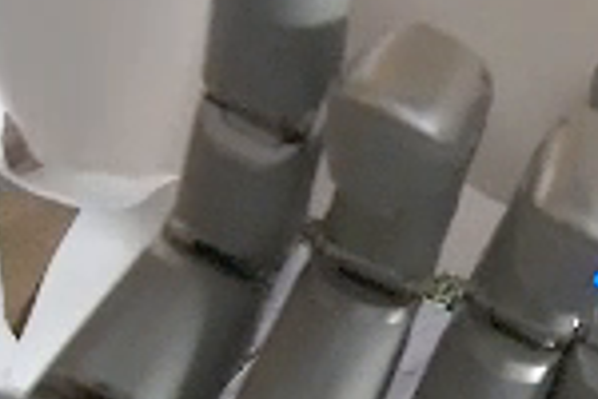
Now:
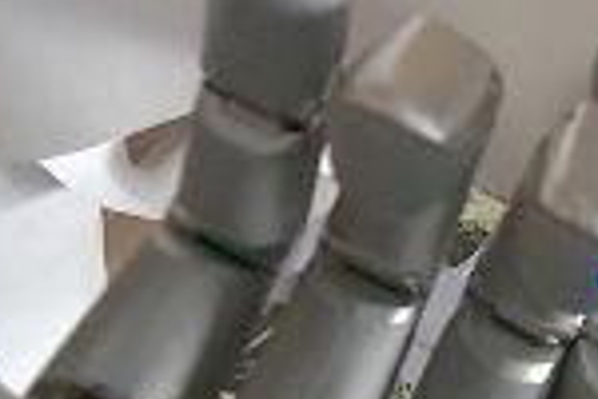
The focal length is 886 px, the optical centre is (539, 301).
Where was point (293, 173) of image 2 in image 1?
on the gripper
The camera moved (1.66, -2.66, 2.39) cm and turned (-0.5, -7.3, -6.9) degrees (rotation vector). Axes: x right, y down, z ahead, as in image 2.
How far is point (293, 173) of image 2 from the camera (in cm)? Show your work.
Same point in image 1: it moves with the camera, so can't triangulate
Depth by eye: about 11.0 cm
